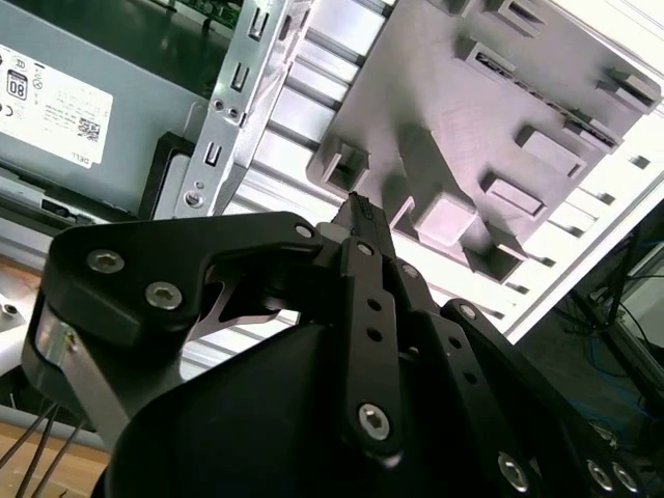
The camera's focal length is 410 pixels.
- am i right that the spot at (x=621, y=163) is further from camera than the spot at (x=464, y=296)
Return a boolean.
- False
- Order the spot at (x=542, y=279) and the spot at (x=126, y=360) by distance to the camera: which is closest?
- The spot at (x=126, y=360).
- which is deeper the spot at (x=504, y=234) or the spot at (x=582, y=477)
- The spot at (x=504, y=234).
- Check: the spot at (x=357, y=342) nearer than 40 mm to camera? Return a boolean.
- False
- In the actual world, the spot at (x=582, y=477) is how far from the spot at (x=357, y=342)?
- 49 mm.
